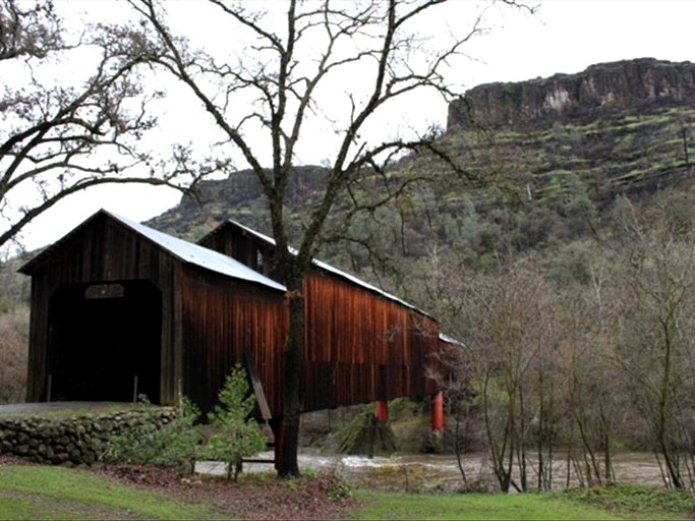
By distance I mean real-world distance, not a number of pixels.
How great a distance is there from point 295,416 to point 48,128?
926 centimetres

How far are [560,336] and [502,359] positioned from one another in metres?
2.11

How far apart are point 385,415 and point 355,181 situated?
20612 mm

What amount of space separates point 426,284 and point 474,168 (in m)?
15.3

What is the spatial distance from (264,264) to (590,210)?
4861cm

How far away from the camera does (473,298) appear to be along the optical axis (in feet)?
73.5

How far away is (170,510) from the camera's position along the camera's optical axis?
935cm

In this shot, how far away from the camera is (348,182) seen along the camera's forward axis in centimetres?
1400

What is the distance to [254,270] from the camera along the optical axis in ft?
67.5

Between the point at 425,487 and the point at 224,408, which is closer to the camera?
the point at 224,408

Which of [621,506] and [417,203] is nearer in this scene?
[621,506]

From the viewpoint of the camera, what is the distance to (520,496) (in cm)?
1426

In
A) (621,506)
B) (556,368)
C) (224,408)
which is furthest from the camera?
(556,368)

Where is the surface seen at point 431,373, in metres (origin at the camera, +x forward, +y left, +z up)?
(29.02, -3.65, -4.89)

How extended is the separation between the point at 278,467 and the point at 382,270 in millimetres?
4601

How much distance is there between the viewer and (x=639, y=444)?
2891 cm

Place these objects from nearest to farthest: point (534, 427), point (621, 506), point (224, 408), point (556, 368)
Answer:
1. point (621, 506)
2. point (224, 408)
3. point (556, 368)
4. point (534, 427)

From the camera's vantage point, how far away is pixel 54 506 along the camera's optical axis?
8583mm

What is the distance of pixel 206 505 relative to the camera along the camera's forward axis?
10218mm

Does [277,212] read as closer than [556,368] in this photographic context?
Yes

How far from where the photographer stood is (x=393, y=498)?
44.7 feet

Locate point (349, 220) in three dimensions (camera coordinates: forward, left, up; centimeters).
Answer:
(1359, -4, 81)

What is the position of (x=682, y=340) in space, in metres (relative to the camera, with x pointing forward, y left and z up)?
(17.43, -8.72, -2.08)
